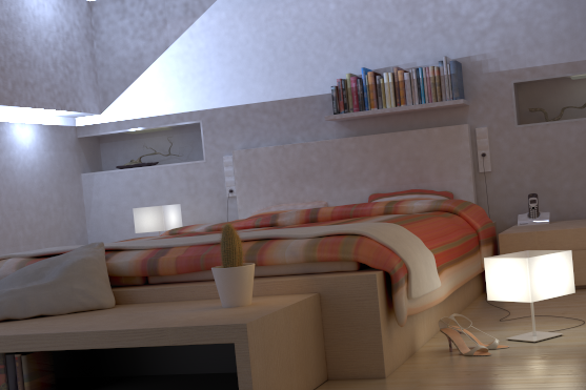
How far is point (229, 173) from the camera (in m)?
6.571
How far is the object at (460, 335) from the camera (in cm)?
348.1
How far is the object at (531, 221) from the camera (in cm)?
574.1
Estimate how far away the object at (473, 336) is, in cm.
356.3
